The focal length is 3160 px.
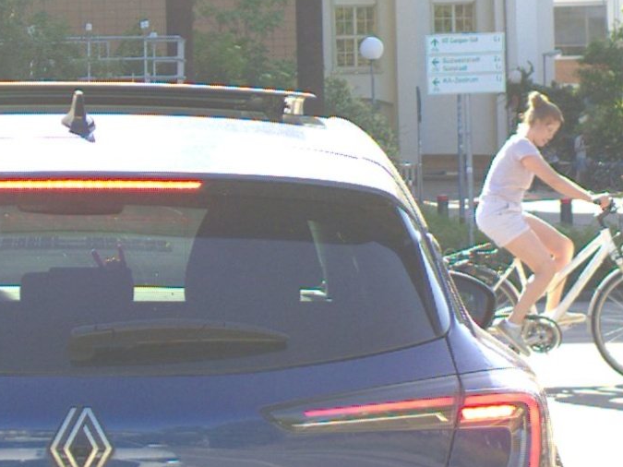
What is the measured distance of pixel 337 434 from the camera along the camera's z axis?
4935 mm

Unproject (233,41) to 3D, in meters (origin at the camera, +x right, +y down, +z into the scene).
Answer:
(-1.58, -3.83, 63.71)

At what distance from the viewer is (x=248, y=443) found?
490cm

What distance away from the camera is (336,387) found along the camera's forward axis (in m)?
4.92

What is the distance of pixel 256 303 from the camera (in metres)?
5.01

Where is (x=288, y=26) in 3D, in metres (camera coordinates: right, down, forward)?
(-0.48, -4.32, 66.42)

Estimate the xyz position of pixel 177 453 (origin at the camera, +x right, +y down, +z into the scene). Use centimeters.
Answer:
(-21, 34, 488)

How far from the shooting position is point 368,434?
4.94m

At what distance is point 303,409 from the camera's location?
4.96 metres

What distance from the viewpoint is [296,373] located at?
16.2 ft

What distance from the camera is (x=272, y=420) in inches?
195

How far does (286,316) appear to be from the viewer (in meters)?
5.09
